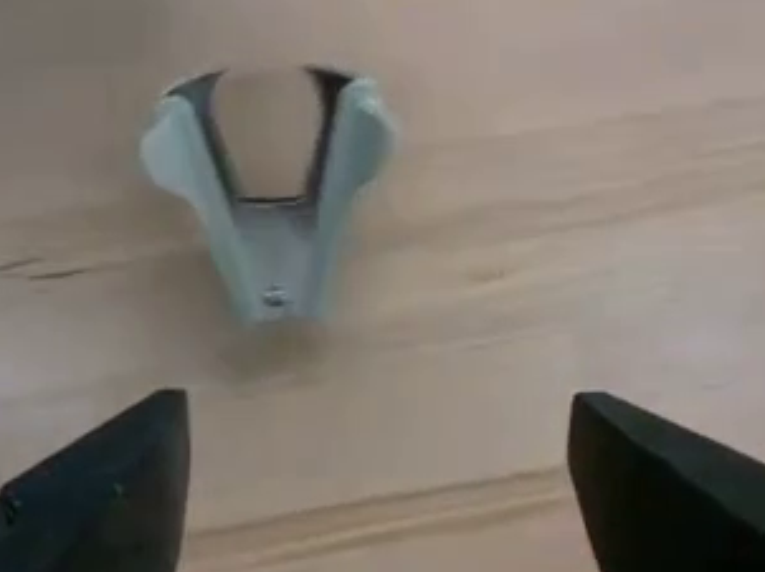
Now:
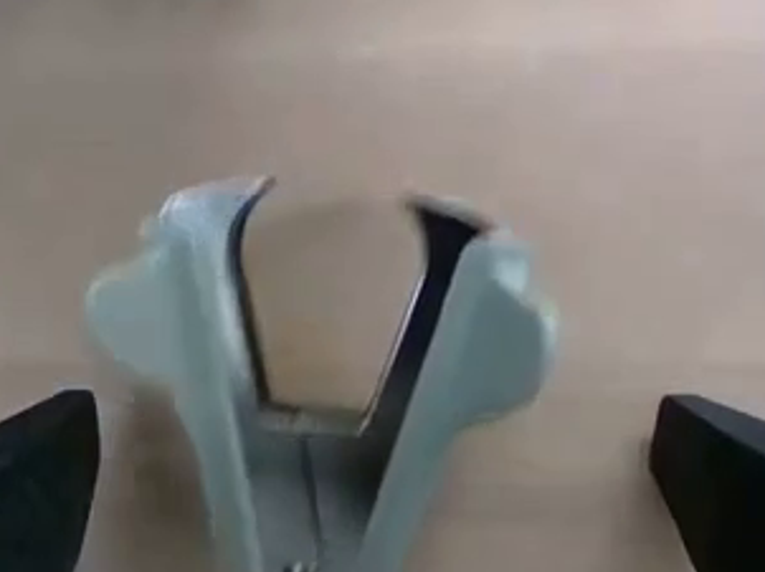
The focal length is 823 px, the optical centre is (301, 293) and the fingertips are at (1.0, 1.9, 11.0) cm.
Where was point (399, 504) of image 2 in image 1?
[326, 244]
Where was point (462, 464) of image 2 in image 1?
[359, 215]
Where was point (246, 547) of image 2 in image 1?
[244, 285]
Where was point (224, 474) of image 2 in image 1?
[224, 245]
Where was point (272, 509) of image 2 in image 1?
[257, 257]
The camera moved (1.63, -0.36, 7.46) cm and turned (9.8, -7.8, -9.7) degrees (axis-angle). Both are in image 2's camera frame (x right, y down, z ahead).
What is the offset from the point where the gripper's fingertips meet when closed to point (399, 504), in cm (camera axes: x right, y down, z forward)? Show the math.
Same point in image 1: (326, 244)
Lens distortion: small
Without the rotation = (326, 244) rotated by (-9.8, 7.8, 9.7) degrees = (435, 400)
Shift in y = 400 − 504 = -104 px
Pixels from centre = 400 − 293 = 107 px
Depth = (focal length × move down − pixels from centre × move ahead) / shift = (823 × (-0.36) − 107 × 7.46) / (-104) = (-296.28 − 798.22) / (-104) = -1094.5 / (-104) = 10.5 cm
Right of the camera = (x − centre x) × depth / focal length = (399 − 301) × 10.5 / 823 = 1.3 cm
Down from the camera = (y − centre y) × depth / focal length = (504 − 293) × 10.5 / 823 = 2.7 cm
Offset = (right, down, depth) − fingertips = (1.3, 2.7, 10.5) − (1.0, 1.9, 11.0) = (0.3, 0.8, -0.5) cm
Between the fingers? yes
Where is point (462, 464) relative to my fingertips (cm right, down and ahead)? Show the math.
Same point in image 1: (359, 215)
Lens distortion: small
Without the rotation = (359, 215) rotated by (-9.8, 7.8, 9.7) degrees = (474, 376)
Shift in y = 376 − 464 = -88 px
Pixels from centre = 376 − 293 = 83 px
Depth = (focal length × move down − pixels from centre × move ahead) / shift = (823 × (-0.36) − 83 × 7.46) / (-88) = (-296.28 − 619.18) / (-88) = -915.46 / (-88) = 10.4 cm
Right of the camera = (x − centre x) × depth / focal length = (462 − 301) × 10.4 / 823 = 2.0 cm
Down from the camera = (y − centre y) × depth / focal length = (464 − 293) × 10.4 / 823 = 2.2 cm
Offset = (right, down, depth) − fingertips = (2.0, 2.2, 10.4) − (1.0, 1.9, 11.0) = (1.0, 0.3, -0.6) cm
Between the fingers? yes
